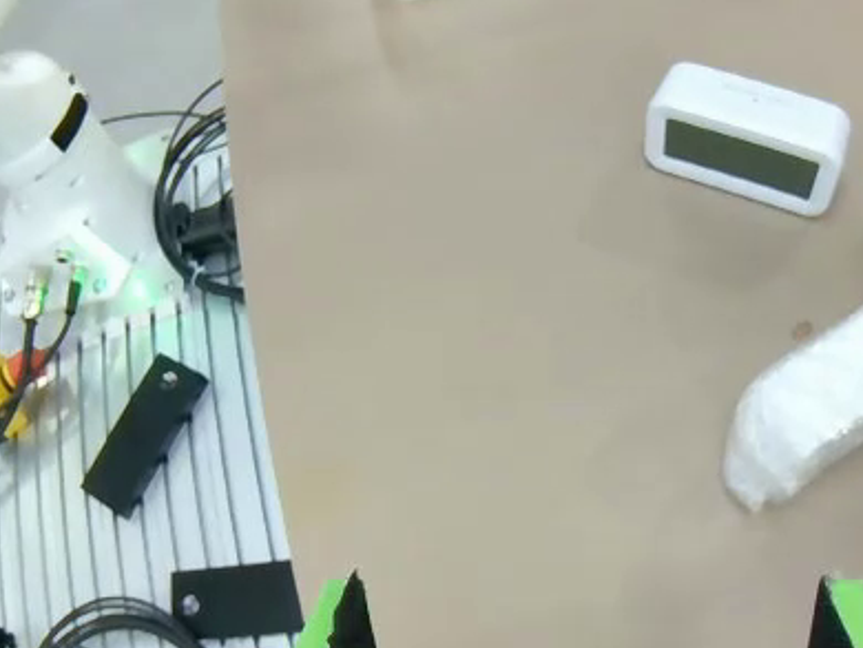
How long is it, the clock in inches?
Probably 5.3 inches.

